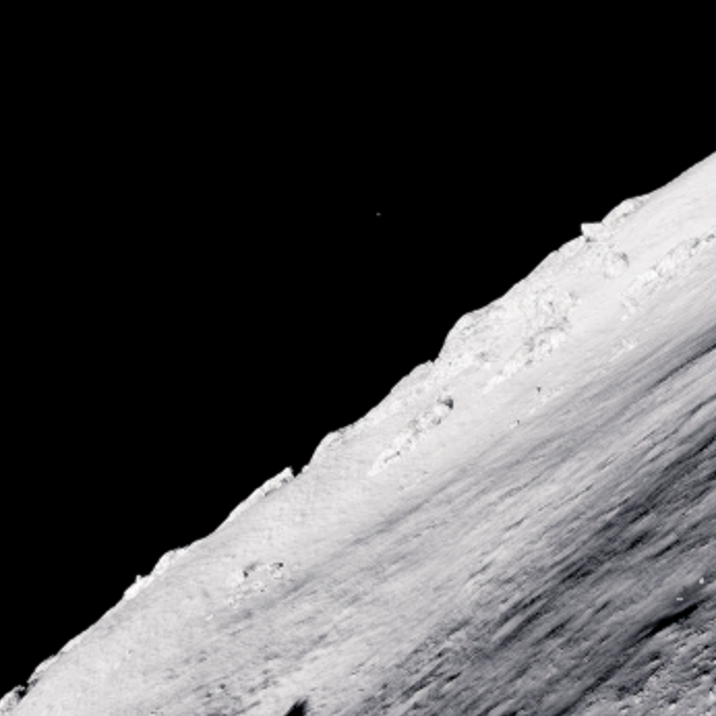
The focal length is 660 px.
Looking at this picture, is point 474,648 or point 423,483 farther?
point 423,483

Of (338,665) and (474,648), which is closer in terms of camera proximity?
(474,648)

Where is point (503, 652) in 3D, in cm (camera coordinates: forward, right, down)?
(1166, 278, 560)

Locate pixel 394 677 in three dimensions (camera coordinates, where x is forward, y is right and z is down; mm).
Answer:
(21546, 1287, 11109)

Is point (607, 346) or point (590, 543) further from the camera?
point (607, 346)

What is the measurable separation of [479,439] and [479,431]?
2306 millimetres

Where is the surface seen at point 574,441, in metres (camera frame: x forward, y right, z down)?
(34.83, 11.91, 4.68)

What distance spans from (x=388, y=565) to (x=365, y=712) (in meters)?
21.1

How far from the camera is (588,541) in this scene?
15.1 m

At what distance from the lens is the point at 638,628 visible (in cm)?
709

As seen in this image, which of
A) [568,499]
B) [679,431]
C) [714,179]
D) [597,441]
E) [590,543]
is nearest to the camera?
[590,543]

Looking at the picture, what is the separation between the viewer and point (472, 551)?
29900 mm

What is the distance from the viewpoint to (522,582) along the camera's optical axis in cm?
1742

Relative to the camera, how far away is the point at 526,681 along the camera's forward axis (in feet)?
28.9

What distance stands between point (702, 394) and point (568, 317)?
53786 millimetres

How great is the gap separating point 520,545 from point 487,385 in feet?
166

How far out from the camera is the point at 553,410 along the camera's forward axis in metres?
54.6

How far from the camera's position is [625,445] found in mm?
23555

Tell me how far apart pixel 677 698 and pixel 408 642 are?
21.9 meters

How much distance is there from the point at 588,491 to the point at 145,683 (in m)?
49.7

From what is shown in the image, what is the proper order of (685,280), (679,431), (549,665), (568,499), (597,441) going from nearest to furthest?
(549,665), (679,431), (568,499), (597,441), (685,280)

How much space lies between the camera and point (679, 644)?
225 inches

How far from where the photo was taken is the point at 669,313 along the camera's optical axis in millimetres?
55773
